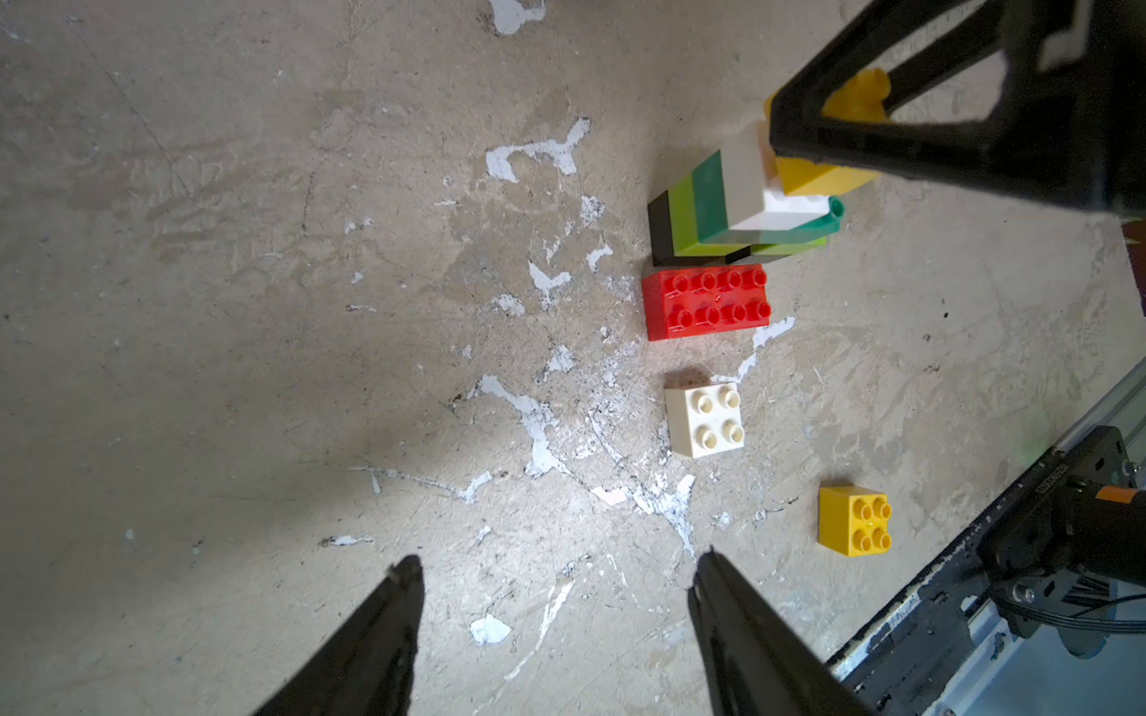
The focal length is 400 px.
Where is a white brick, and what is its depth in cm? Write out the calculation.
Position in the image: (705, 418)
Endpoints: (668, 424), (741, 417)
Size in the image = sqrt((741 - 668)^2 + (424 - 417)^2) = 73 px
True size ≈ 3.7 cm
Distance = focal length * true size / size in the image = 400 * 3.7 / 73 = 20.3 cm
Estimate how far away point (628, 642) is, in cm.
20.0
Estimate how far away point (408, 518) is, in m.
0.171
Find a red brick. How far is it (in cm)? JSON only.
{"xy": [707, 303], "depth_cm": 20.4}
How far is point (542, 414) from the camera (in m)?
0.192
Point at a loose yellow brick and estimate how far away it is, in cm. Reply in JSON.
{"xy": [854, 520], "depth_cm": 22.8}
